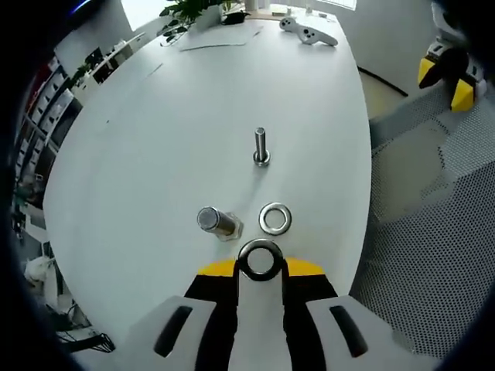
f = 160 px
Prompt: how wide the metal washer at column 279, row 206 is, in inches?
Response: Around 1.4 inches across.

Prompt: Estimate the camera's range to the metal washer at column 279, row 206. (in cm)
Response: I'd estimate 18.2 centimetres.

